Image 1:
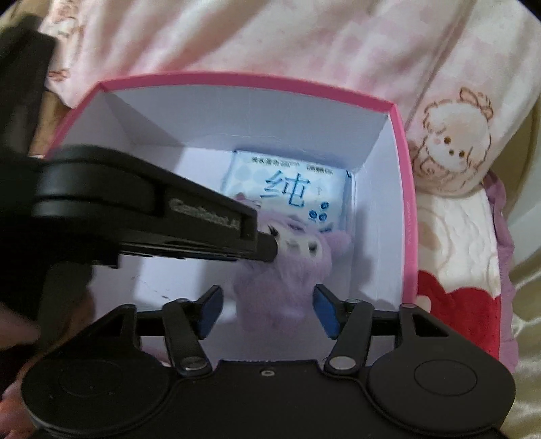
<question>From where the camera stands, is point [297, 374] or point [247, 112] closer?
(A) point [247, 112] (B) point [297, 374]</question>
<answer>(B)</answer>
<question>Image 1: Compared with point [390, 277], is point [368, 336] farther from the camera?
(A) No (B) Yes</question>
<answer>(A)</answer>
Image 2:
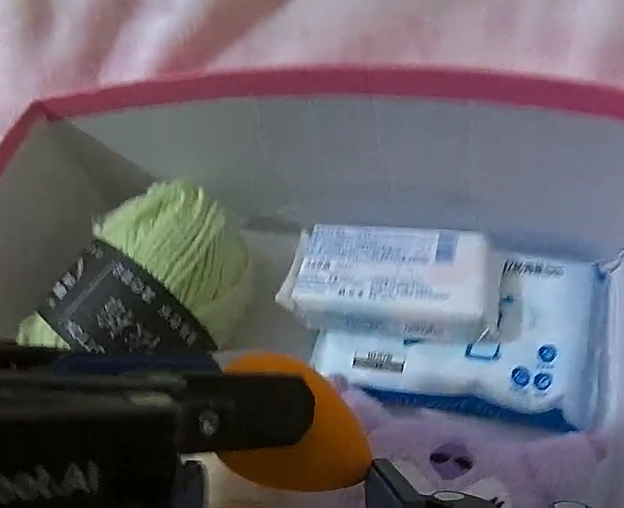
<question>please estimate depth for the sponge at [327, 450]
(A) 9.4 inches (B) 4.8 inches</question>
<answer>(B)</answer>
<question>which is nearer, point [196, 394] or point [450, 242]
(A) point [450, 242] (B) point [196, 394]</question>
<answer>(B)</answer>
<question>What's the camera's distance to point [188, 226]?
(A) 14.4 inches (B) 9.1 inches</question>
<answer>(B)</answer>
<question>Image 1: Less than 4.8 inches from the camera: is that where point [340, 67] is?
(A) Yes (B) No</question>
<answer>(B)</answer>
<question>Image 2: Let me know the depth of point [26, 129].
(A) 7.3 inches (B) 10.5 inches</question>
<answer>(B)</answer>
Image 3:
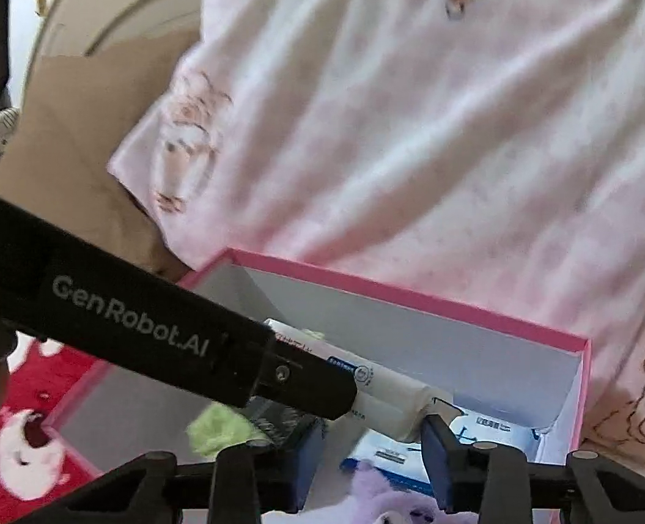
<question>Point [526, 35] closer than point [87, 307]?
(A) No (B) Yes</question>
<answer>(A)</answer>
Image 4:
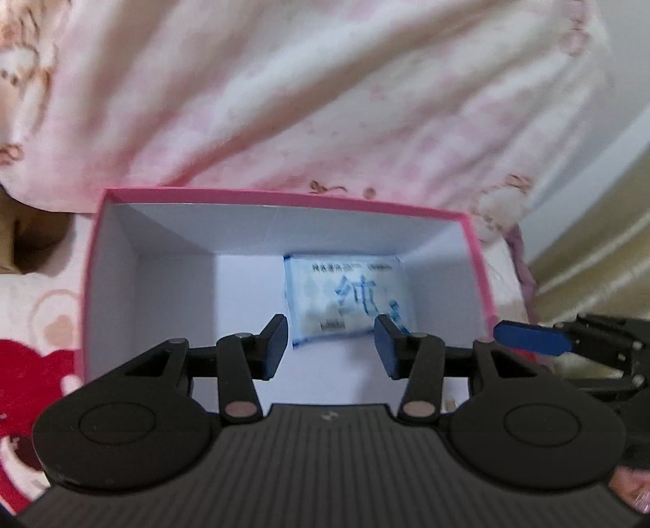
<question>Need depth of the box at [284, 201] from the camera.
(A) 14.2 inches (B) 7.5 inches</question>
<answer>(B)</answer>
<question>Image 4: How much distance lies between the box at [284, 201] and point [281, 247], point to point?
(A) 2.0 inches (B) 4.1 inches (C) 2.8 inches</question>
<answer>(C)</answer>
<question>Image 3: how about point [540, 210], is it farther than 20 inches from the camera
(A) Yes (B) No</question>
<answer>(B)</answer>
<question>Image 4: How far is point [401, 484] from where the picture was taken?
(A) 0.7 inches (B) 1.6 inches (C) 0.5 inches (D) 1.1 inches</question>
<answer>(B)</answer>
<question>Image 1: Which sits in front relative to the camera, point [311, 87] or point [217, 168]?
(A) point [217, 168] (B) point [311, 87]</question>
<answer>(B)</answer>
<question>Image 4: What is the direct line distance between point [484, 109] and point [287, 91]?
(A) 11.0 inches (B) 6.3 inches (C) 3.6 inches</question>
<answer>(B)</answer>
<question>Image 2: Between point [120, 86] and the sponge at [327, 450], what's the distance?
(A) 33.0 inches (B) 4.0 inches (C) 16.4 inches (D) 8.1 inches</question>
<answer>(D)</answer>
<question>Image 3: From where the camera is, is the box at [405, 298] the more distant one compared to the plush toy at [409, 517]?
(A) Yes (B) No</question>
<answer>(A)</answer>
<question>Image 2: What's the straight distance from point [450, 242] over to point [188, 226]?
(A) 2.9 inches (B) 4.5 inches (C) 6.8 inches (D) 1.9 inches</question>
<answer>(B)</answer>
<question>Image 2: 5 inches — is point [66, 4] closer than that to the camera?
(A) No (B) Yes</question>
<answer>(A)</answer>
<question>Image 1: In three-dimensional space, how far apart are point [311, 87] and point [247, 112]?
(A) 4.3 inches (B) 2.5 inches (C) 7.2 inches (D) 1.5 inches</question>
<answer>(B)</answer>
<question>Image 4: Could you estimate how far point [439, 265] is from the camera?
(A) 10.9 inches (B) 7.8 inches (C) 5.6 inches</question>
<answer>(A)</answer>
